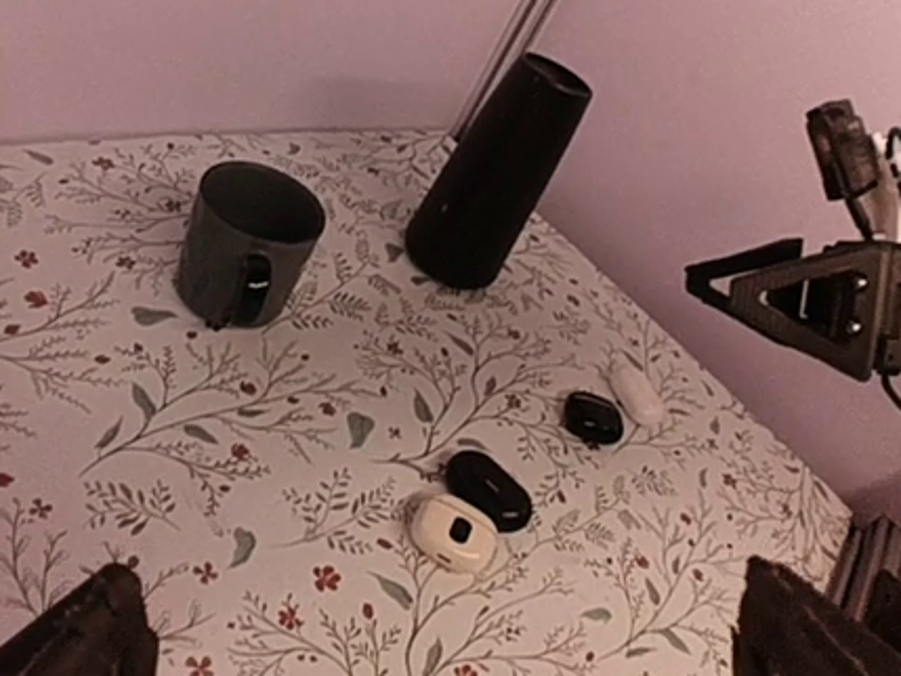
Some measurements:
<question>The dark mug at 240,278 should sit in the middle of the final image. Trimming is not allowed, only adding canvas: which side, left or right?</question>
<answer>left</answer>
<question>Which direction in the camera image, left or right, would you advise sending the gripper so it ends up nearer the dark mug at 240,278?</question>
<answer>left</answer>
